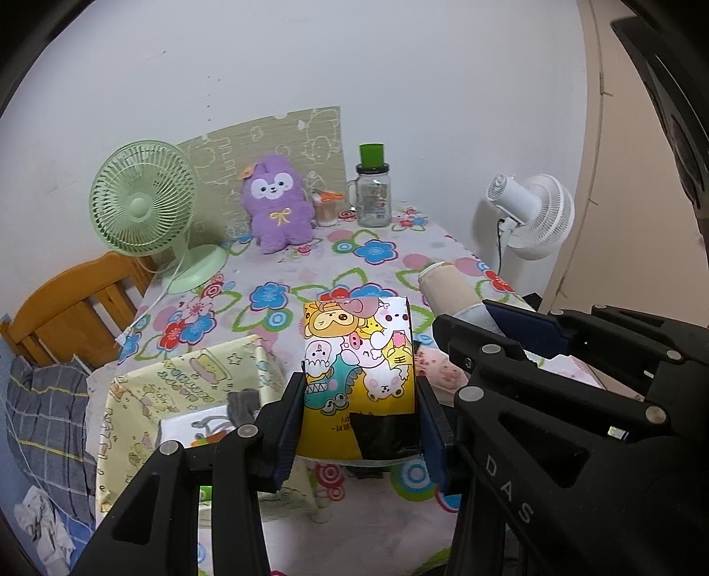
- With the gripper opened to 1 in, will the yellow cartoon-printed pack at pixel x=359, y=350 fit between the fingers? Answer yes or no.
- No
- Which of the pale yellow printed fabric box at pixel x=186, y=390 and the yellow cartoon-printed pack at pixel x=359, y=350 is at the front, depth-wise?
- The yellow cartoon-printed pack
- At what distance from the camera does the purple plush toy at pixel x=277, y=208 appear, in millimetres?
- 522 mm
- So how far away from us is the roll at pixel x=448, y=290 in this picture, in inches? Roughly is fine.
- 6 in
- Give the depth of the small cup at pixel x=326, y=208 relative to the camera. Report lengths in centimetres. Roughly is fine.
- 60 cm
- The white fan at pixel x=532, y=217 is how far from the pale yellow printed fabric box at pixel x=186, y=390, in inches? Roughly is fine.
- 35 in
